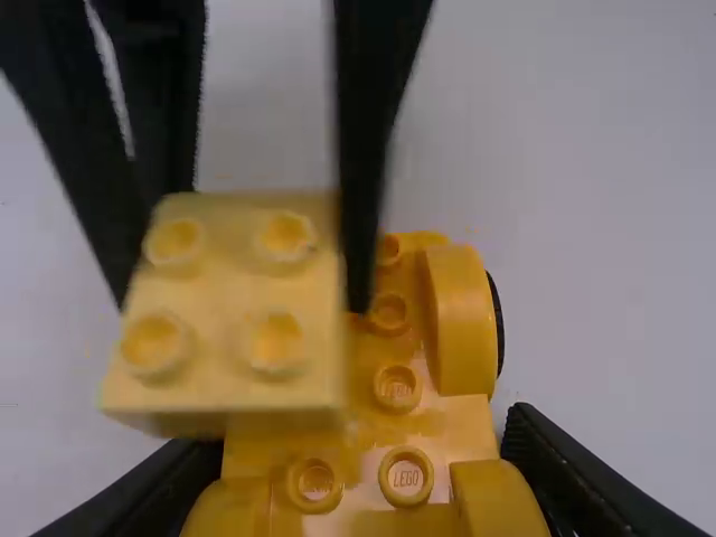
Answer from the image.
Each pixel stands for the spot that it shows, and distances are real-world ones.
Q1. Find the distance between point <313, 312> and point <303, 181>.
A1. Roughly 9.0 cm

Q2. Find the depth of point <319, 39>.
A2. Roughly 19.2 cm

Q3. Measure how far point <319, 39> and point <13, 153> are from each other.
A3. Roughly 12.7 cm

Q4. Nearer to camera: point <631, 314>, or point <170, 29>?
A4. Point <170, 29>

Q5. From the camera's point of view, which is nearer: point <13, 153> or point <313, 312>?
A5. Point <313, 312>

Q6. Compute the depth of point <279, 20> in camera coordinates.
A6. Roughly 20.1 cm

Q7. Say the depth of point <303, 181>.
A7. Roughly 14.5 cm

